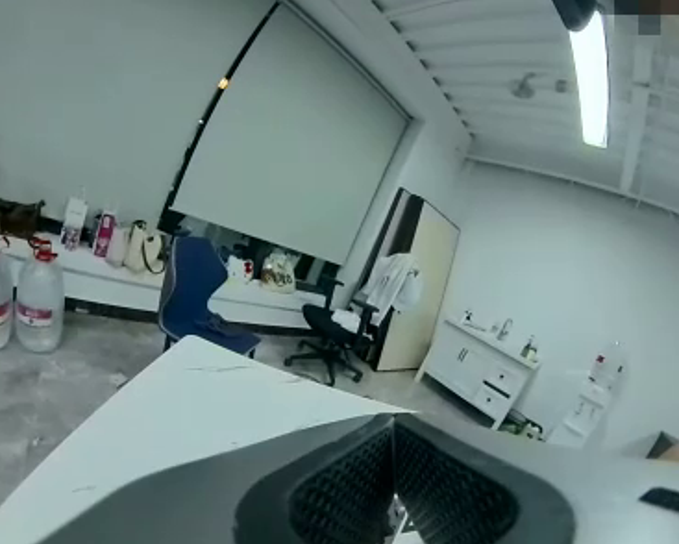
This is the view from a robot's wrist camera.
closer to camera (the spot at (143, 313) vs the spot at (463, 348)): The spot at (143, 313)
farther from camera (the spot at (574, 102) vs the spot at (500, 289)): The spot at (500, 289)
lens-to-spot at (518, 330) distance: 2.6 meters
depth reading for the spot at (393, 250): 2.9 meters
